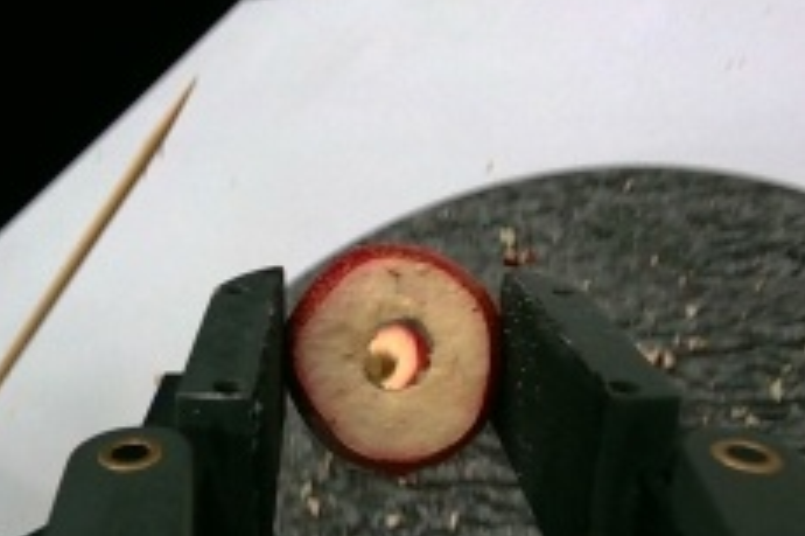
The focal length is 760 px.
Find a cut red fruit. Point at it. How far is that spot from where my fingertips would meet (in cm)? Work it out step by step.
Where the fingertips would meet: at (391, 337), depth ≈ 11.2 cm
Cut red fruit: at (390, 324), depth ≈ 9.8 cm
Ahead = object depth - fingertip depth = 9.8 - 11.2 = -1.4 cm
Right of the fingertips ≈ -0.1 cm
Down from the fingertips ≈ -0.3 cm
Distance = √(ahead² + right² + down²) = √((-1.4)² + (-0.1)² + (-0.3)²) = 1.4 cm
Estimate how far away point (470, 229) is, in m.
0.224
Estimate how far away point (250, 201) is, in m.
0.354
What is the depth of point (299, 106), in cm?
40.1
